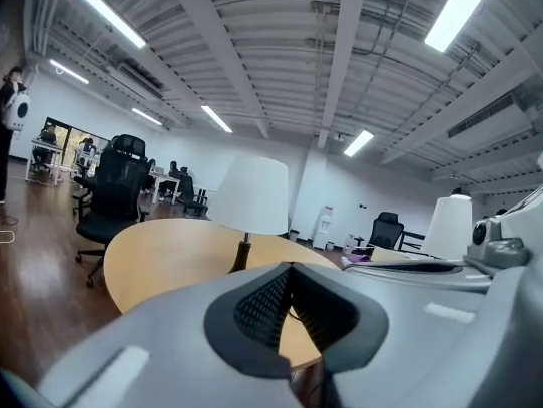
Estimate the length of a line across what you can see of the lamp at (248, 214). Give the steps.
Actual size ≈ 18.7 cm
Edges: (207, 214), (287, 214)
Size in pixels = 287 - 207 = 80 px
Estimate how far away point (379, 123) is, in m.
2.842
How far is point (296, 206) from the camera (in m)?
4.167
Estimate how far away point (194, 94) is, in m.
3.212
